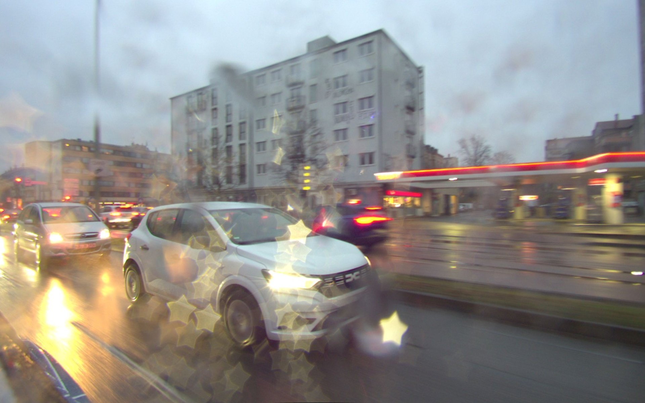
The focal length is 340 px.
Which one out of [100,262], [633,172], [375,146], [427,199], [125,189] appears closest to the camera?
[100,262]

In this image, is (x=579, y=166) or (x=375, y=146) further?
(x=375, y=146)

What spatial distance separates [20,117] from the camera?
12.3m

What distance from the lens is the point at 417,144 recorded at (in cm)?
4227

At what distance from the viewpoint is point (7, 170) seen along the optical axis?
1234 cm

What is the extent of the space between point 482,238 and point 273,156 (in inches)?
1101

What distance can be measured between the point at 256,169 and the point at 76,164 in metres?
29.5

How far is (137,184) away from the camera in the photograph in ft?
48.1

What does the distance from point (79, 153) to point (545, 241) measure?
21253 mm

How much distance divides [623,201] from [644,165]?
3.60m

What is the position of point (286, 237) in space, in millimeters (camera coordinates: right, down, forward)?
(-421, 495, 4555)

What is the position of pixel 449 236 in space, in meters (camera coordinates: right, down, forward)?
(7.63, 2.01, 19.41)

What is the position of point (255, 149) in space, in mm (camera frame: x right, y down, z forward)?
(-7937, -6269, 42945)

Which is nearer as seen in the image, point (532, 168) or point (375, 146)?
point (532, 168)

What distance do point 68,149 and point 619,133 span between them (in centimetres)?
10600

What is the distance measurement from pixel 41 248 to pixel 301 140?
24.7 metres

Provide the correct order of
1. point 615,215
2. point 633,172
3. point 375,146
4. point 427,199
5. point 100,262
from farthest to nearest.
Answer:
point 427,199 → point 375,146 → point 633,172 → point 615,215 → point 100,262

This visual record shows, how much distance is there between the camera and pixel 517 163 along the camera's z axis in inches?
988

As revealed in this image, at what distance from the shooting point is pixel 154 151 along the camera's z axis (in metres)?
14.7

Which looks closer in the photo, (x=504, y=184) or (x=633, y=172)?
(x=633, y=172)

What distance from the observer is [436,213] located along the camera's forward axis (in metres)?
44.8

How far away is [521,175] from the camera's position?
25.9 m

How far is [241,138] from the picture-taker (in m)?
46.1
